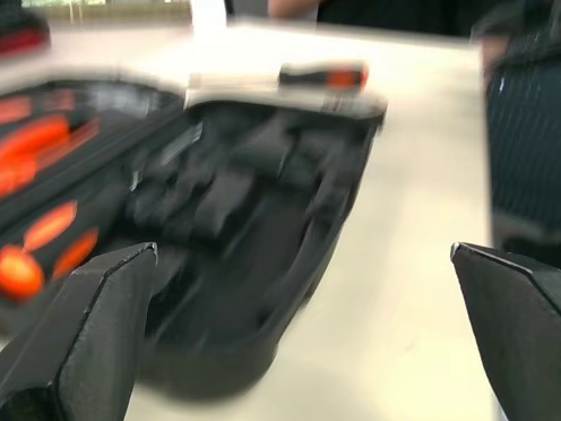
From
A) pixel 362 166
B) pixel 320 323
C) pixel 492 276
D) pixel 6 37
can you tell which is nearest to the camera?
pixel 492 276

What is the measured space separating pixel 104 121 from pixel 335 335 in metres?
0.225

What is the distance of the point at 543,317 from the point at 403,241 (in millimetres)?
167

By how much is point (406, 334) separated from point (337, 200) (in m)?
0.076

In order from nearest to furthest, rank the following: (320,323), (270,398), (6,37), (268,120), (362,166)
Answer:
1. (270,398)
2. (320,323)
3. (362,166)
4. (268,120)
5. (6,37)

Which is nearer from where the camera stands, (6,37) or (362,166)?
(362,166)

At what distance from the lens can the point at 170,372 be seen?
14.1 cm

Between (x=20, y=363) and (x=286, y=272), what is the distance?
0.455 ft

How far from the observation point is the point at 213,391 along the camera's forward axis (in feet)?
0.481

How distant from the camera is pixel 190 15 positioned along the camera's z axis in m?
0.794

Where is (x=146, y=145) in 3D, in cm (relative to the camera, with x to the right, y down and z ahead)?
(-8.3, -4.0, 27.8)

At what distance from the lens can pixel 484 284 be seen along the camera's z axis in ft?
0.299

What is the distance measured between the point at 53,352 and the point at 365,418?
116 millimetres

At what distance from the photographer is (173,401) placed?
0.478 ft

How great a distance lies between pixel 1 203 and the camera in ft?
0.689

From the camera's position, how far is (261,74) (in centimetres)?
49.9

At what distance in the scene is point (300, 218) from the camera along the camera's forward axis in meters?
0.243

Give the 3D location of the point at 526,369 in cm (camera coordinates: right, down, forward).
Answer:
(4.2, 2.7, 7.5)

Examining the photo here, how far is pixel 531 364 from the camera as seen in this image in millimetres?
74

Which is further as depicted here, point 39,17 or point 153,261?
point 39,17

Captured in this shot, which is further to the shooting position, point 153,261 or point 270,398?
point 270,398

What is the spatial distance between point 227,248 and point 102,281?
0.475 feet

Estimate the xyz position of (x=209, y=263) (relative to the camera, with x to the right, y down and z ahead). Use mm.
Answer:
(-33, 25, 209)
